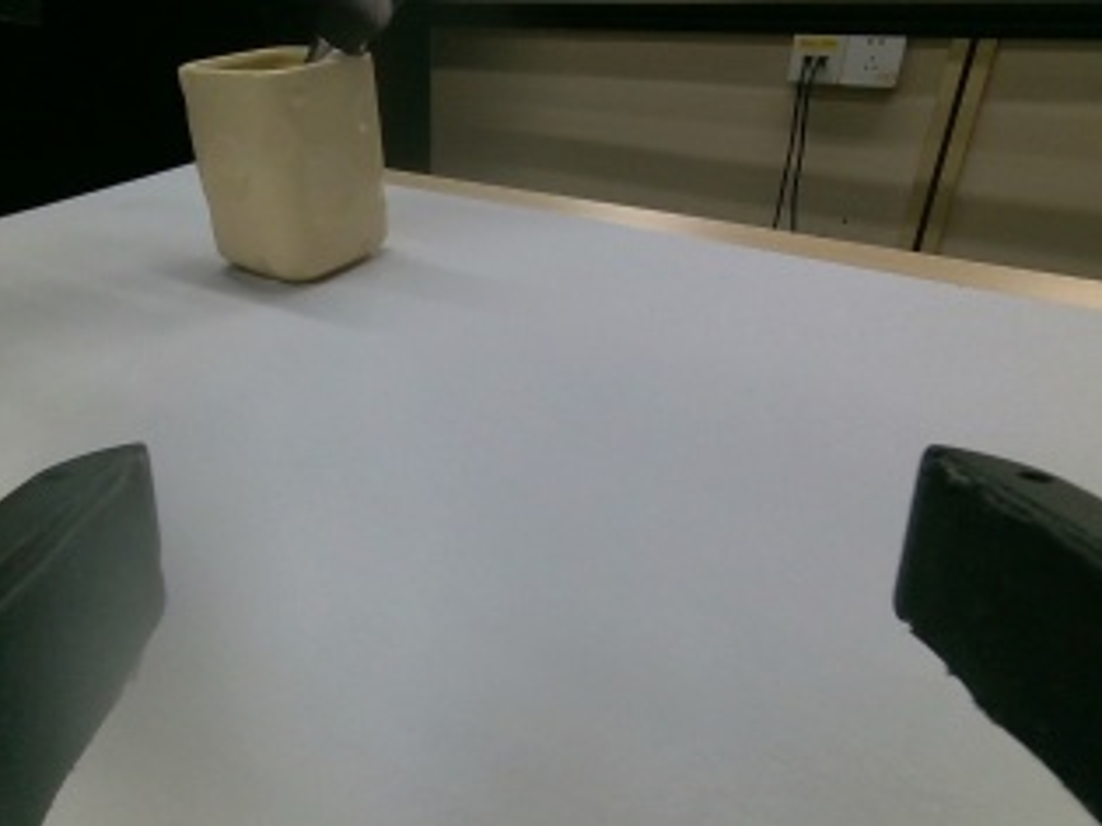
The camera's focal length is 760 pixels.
Would the distant cup make it through a 2.5 inches-wide passage? Yes or no?
No.
Estimate how far from the lens the distant cup is. (Unit: inches) Roughly is fine.
~15 inches.
